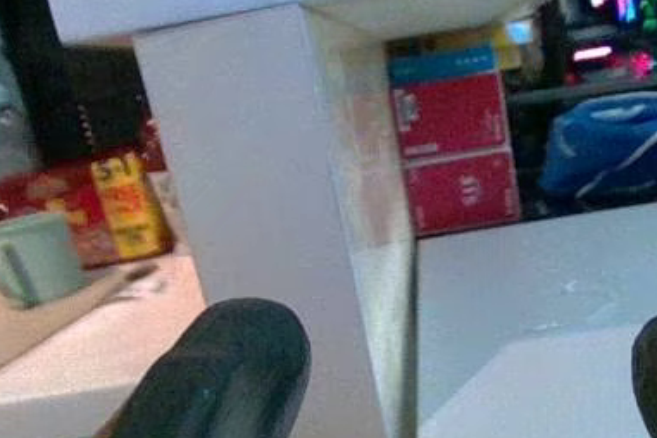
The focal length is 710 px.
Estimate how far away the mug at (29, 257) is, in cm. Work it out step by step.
Physical size ≈ 8.4 cm
Edge pixels: (16, 217), (44, 300)
Size in the image = √((44 - 16)² + (300 - 217)²) = 88 px
Distance = focal length × physical size / size in the image = 710 × 8.4 / 88 = 67.8 cm
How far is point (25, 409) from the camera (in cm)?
43.3
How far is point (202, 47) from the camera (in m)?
0.342
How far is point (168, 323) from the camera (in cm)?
53.4
